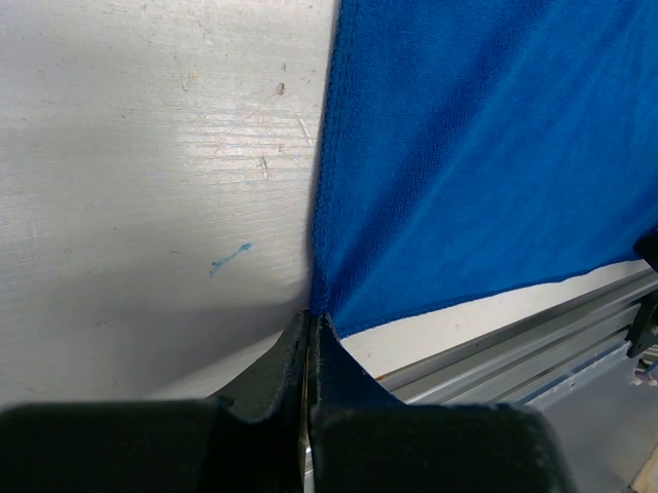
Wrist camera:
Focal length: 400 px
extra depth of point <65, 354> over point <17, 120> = 2.7 centimeters
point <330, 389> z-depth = 7.8 centimeters
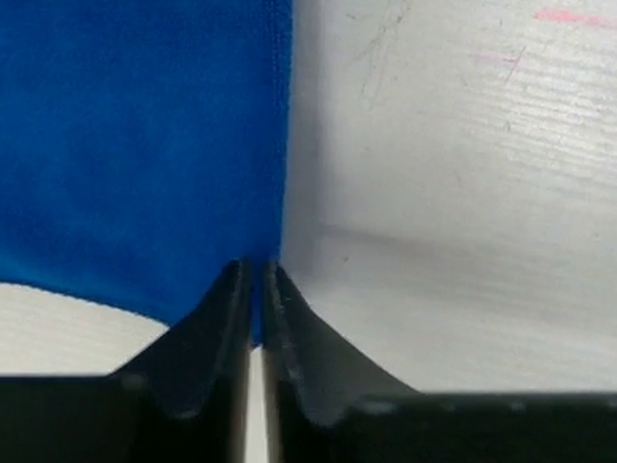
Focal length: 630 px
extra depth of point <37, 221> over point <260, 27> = 3.6 centimeters
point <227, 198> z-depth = 16.9 centimeters
